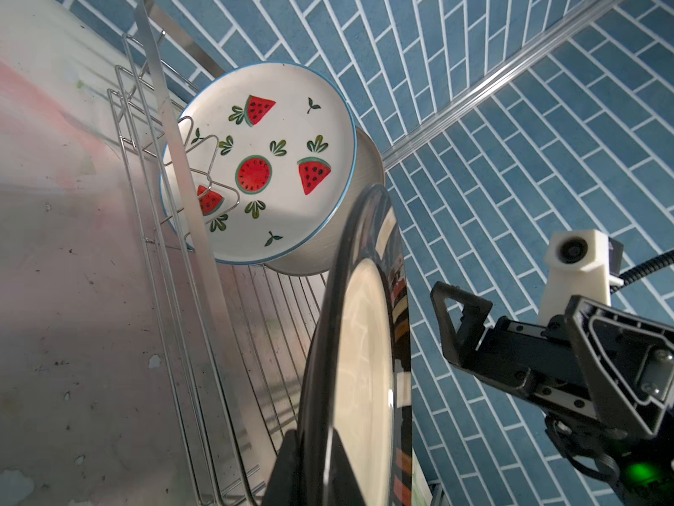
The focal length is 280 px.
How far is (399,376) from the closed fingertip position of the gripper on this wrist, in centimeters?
12.3

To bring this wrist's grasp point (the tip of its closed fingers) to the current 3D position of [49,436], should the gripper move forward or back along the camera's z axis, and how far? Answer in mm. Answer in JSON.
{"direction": "forward", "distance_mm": 48}

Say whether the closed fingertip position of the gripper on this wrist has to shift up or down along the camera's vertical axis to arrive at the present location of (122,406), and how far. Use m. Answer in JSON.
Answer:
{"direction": "down", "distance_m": 0.041}

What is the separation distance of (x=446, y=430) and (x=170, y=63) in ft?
2.794

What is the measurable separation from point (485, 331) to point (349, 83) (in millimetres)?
518

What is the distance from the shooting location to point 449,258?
72.1 centimetres

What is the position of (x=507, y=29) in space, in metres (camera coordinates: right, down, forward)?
(0.348, -0.429, 0.669)

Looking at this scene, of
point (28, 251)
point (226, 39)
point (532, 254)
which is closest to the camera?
point (28, 251)

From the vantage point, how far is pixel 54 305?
17.1cm

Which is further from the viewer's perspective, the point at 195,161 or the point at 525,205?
the point at 525,205

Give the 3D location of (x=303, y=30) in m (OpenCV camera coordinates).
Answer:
(-0.059, -0.334, 0.486)

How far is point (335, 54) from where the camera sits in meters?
0.540

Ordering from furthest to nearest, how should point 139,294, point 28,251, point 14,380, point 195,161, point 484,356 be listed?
point 195,161, point 484,356, point 139,294, point 28,251, point 14,380

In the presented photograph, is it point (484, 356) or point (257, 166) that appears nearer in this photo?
point (484, 356)

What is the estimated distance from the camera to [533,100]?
0.724 m

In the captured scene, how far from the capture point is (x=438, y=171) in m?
0.779

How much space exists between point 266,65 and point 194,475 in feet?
1.185

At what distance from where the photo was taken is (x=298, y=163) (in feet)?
0.947

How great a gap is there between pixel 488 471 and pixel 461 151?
686mm

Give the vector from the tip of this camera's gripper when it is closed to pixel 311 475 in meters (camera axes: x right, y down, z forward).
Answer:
(0.005, -0.011, -0.028)

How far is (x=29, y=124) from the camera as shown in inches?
8.59

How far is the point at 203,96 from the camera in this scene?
31.1cm

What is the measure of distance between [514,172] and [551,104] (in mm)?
152

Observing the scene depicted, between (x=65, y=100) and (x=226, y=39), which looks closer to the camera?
(x=65, y=100)

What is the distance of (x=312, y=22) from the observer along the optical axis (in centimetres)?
48.2

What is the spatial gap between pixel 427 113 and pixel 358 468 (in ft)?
2.608

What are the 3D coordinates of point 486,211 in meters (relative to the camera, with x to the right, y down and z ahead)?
(0.343, -0.086, 0.711)
